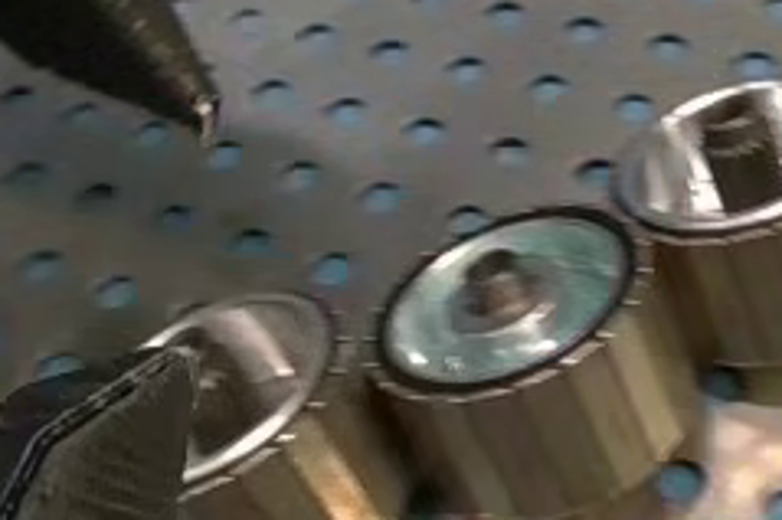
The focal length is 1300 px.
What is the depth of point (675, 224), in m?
0.158
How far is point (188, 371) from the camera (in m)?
0.100
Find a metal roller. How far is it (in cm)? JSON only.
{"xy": [528, 351], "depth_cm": 14.6}
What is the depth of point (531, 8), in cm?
22.4
